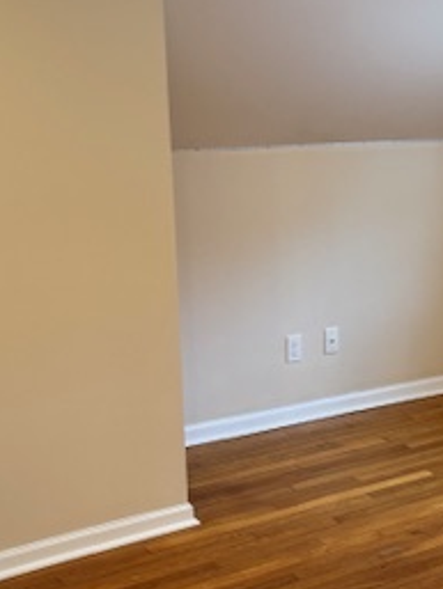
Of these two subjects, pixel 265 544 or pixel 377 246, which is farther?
pixel 377 246

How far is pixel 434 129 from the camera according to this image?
455 cm

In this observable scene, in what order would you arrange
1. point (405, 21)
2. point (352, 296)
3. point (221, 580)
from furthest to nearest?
1. point (352, 296)
2. point (405, 21)
3. point (221, 580)

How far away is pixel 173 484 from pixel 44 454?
19.9 inches

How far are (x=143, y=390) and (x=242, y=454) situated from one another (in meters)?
0.97

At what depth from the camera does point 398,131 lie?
4483 mm

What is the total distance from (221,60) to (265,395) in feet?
4.95

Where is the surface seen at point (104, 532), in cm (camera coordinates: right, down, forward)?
(-41, 83, 335)

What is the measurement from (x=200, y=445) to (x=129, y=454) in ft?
3.21

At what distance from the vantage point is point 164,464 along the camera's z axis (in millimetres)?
3437

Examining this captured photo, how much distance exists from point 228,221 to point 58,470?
1450 millimetres

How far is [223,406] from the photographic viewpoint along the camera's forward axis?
172 inches

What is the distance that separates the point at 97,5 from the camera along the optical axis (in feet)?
10.1

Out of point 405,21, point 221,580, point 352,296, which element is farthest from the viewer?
point 352,296

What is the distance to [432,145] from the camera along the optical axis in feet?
15.2

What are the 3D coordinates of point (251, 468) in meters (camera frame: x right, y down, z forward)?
(0.12, 0.73, 4.01)

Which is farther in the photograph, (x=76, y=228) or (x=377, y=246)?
(x=377, y=246)

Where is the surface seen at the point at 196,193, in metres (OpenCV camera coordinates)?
(-0.10, -0.41, 4.16)

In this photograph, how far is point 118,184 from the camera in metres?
3.18

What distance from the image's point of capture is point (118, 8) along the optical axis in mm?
3112

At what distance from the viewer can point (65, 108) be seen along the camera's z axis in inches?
121

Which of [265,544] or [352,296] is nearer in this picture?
[265,544]

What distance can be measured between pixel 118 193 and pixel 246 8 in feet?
2.86
